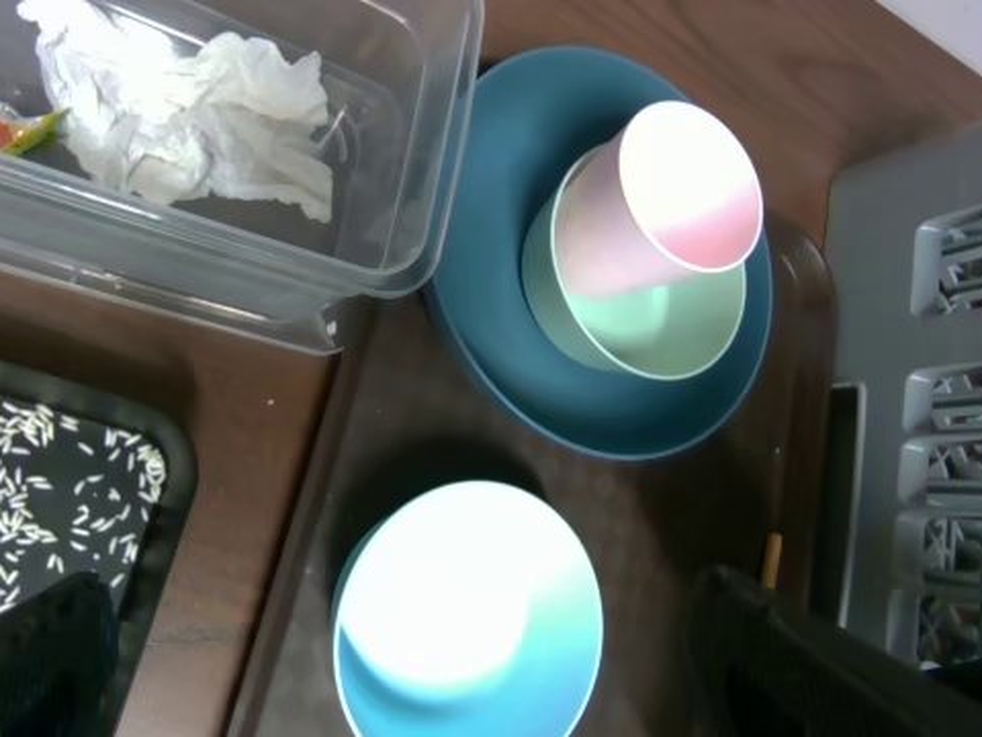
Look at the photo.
Could you tell me the width of the pink cup near (661,213)? Answer: 9.1 centimetres
Which is at less depth: the pale blue-white bowl near (469,617) or the tissue near (189,125)? Answer: The tissue
camera to the pink cup near (661,213) distance pls Answer: 30.9 centimetres
